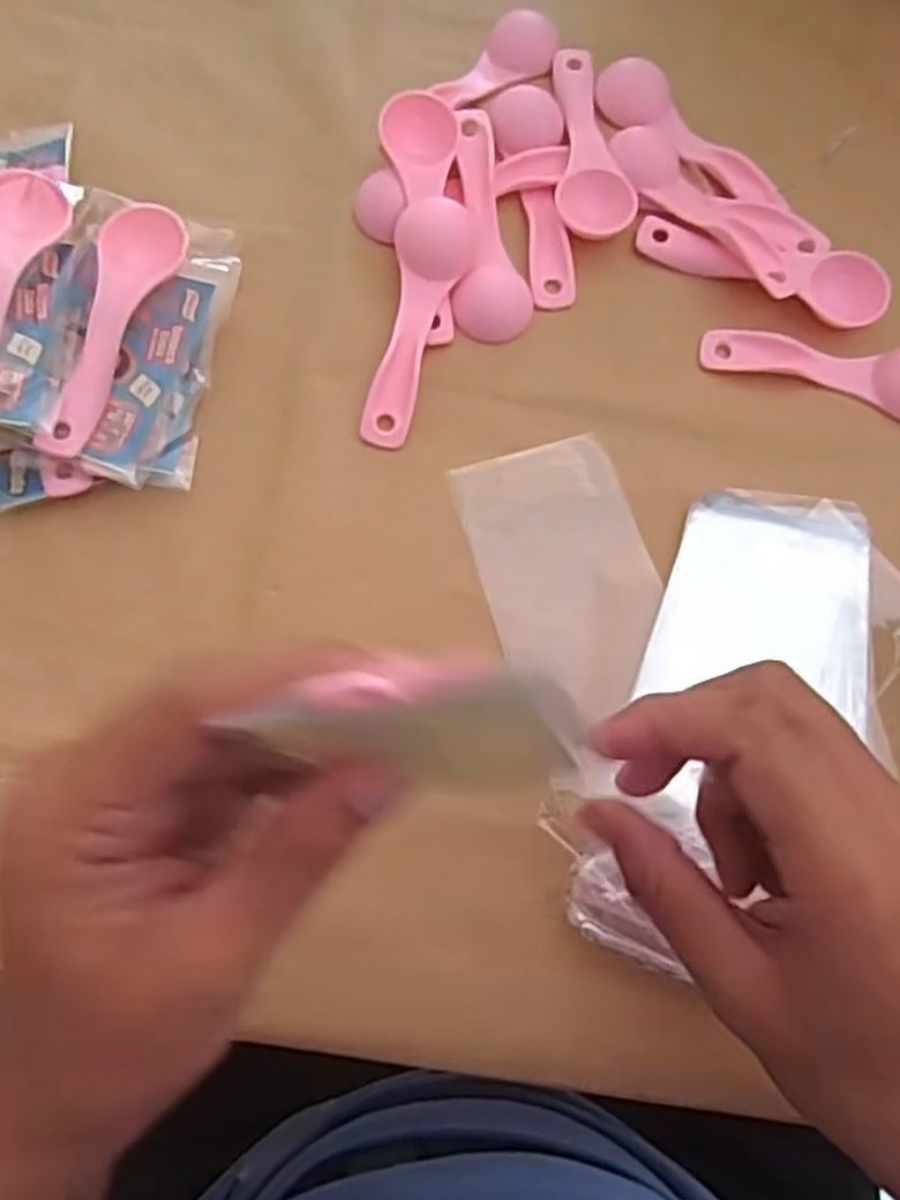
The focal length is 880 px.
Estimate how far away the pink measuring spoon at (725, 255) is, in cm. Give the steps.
Edges: (636, 236), (889, 301)
Physical size parallel to the image plane ≈ 11.7 cm
Size in pixels = √((889 − 636)² + (301 − 236)²) = 261 px
Distance = focal length × physical size / size in pixels = 880 × 11.7 / 261 = 39.4 cm
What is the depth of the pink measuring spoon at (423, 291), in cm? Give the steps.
Edges: (441, 196), (396, 449)
Physical size parallel to the image plane ≈ 11.2 cm
Size in pixels = √((441 − 396)² + (449 − 196)²) = 257 px
Distance = focal length × physical size / size in pixels = 880 × 11.2 / 257 = 38.4 cm
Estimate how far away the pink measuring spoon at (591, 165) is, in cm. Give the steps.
Edges: (556, 53), (615, 236)
Physical size parallel to the image plane ≈ 8.9 cm
Size in pixels = √((615 − 556)² + (236 − 53)²) = 192 px
Distance = focal length × physical size / size in pixels = 880 × 8.9 / 192 = 40.8 cm
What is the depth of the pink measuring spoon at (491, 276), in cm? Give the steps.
Edges: (457, 111), (511, 340)
Physical size parallel to the image plane ≈ 10.6 cm
Size in pixels = √((511 − 457)² + (340 − 111)²) = 235 px
Distance = focal length × physical size / size in pixels = 880 × 10.6 / 235 = 39.7 cm
